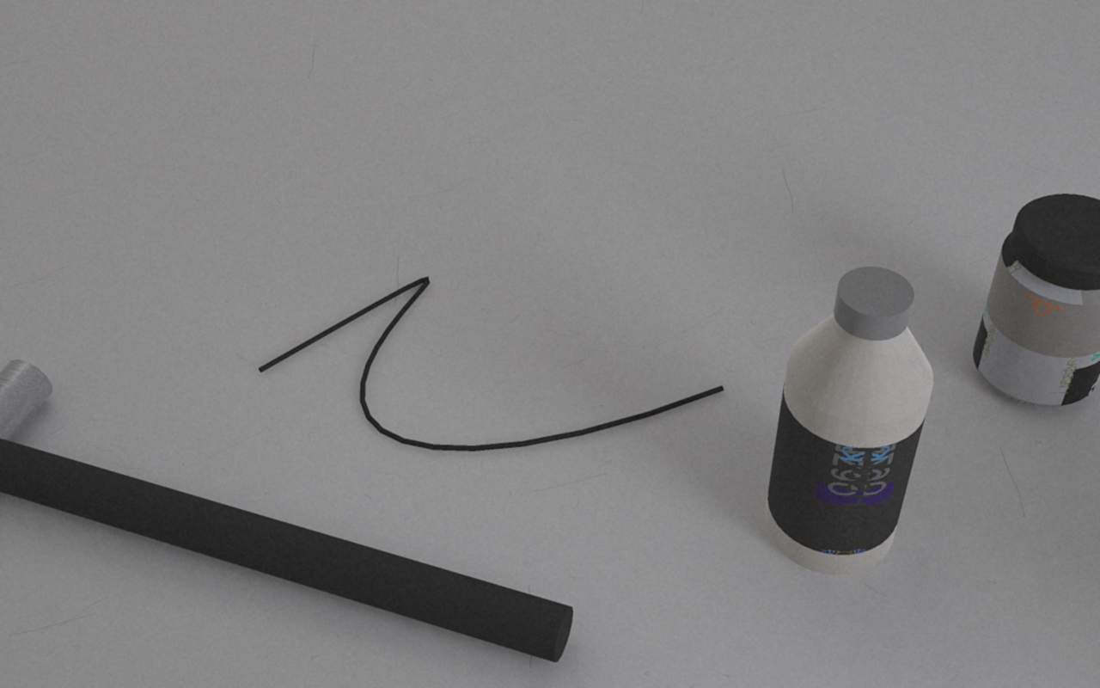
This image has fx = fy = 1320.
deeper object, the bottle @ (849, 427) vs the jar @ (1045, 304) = The jar.
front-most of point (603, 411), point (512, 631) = Point (512, 631).
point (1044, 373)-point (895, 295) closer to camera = Point (895, 295).
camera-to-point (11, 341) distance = 0.731 m.
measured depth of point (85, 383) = 0.706 m.
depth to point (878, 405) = 0.535 m.
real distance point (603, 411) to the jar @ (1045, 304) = 0.222 m.
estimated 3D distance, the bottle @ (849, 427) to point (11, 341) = 0.463 m.
